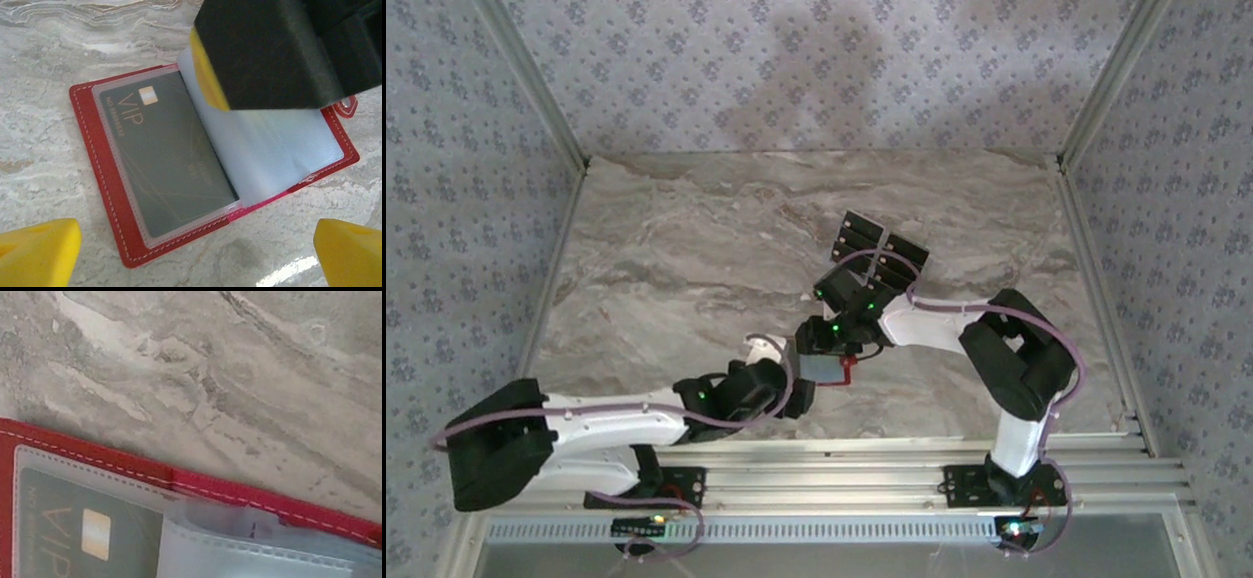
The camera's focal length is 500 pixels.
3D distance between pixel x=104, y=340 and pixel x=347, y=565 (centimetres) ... 7.4
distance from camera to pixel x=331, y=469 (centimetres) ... 9.0
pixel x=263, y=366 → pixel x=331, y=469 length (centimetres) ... 2.4
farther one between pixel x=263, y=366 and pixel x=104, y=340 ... pixel x=104, y=340
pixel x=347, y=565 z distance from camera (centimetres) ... 8.4
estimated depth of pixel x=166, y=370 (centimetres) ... 10.9
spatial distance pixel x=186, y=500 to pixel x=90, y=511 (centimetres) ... 2.9
